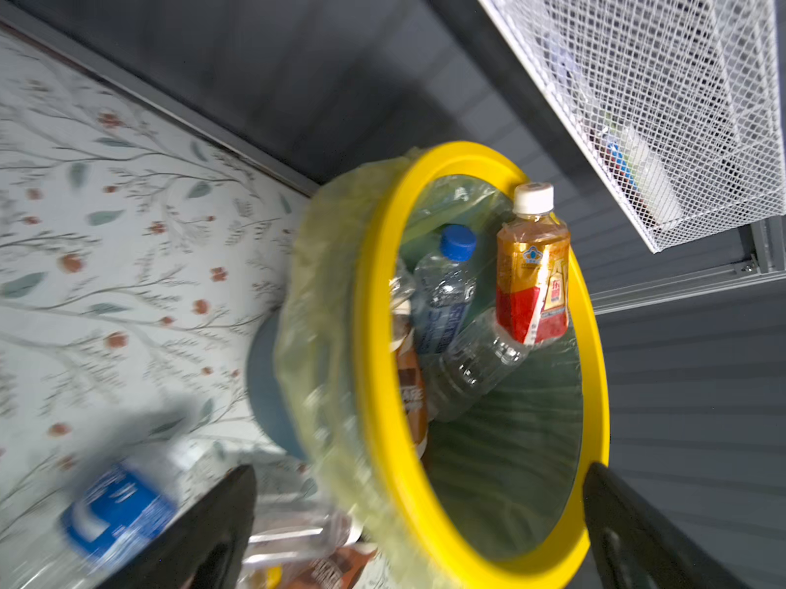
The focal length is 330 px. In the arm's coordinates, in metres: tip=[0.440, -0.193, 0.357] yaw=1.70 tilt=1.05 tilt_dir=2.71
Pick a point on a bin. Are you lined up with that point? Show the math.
Bin: at (481, 520)
Where the gripper would land if it went straight down: (189, 449)
Gap right in the image ~ 0.162 m
Gap up in the image ~ -0.046 m
Image right, in the arm's axes = (cos(yaw), sin(yaw)) = (cos(1.70), sin(1.70)) = (-0.129, 0.992)
Image up, in the arm's axes = (-sin(yaw), cos(yaw)) = (-0.992, -0.129)
Move = gap right * image right + gap up * image up = 0.162 * (-0.129, 0.992) + (-0.046) * (-0.992, -0.129) = (0.025, 0.167) m
Target = tip + move = (0.440, -0.193) + (0.025, 0.167) = (0.465, -0.026) m
Length of the move = sqrt(0.025**2 + 0.167**2) = 0.169 m
Lined up (within 0.02 m)? 0.169 >= 0.02, so no
